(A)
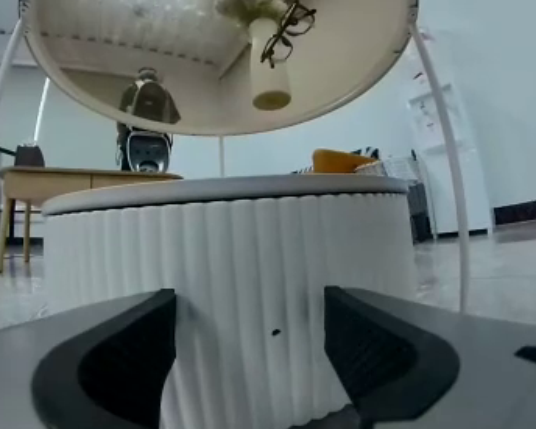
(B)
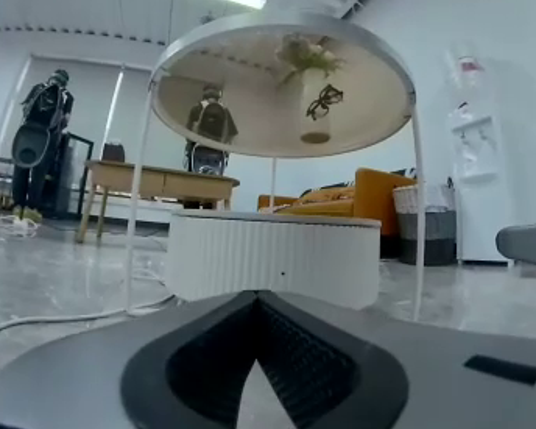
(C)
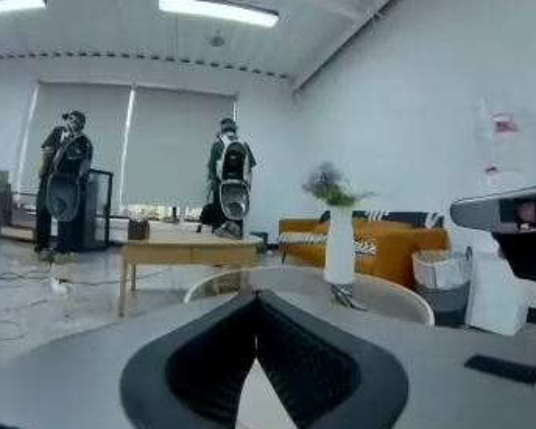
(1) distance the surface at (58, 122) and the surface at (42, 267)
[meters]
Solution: approx. 2.402 m
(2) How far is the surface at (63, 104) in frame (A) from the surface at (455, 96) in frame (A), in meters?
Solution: approx. 4.107 m
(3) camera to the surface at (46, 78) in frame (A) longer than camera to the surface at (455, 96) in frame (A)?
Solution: yes
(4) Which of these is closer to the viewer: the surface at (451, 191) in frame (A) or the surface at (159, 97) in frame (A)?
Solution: the surface at (159, 97) in frame (A)
